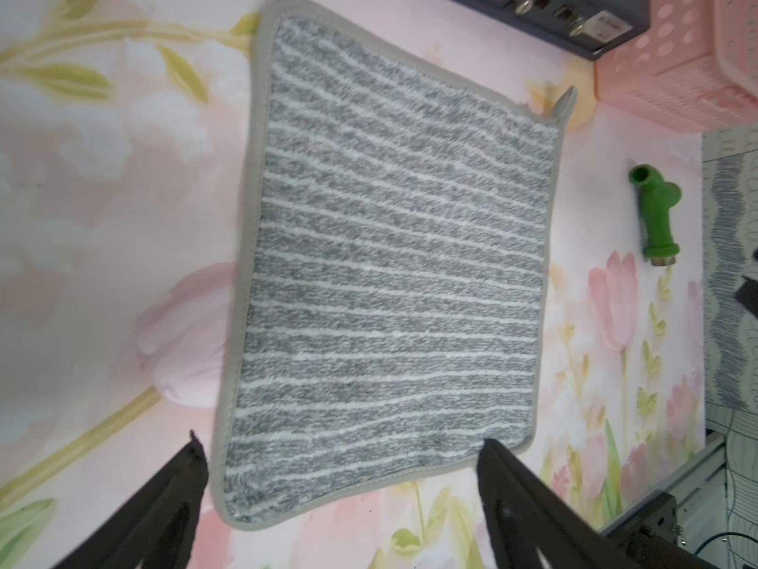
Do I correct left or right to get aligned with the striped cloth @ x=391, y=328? Right.
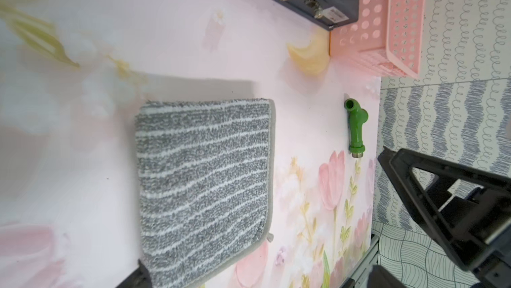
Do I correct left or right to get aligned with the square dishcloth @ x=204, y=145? Left.
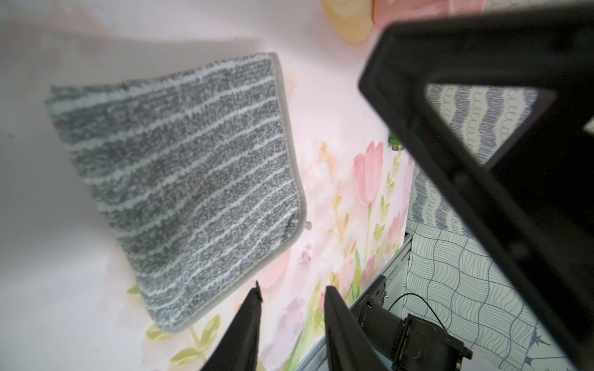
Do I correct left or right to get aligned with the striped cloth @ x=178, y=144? Left.
